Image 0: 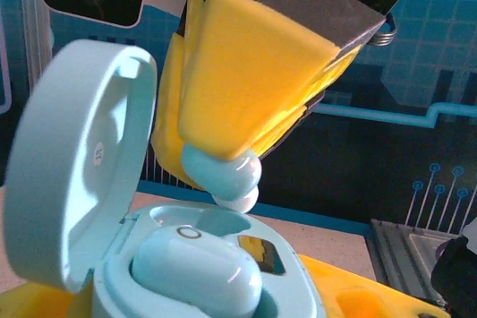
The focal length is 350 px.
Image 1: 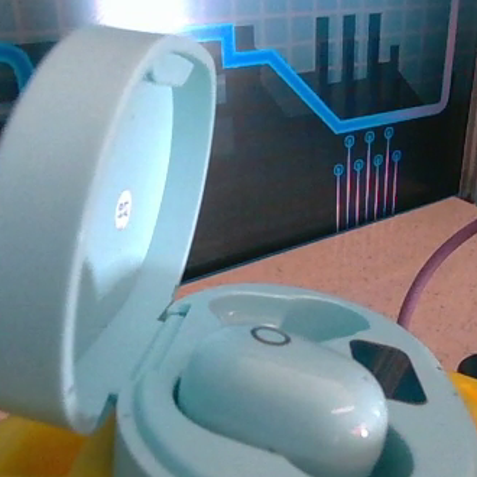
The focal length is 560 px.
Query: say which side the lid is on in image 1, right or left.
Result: Left
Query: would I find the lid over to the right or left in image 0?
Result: Left
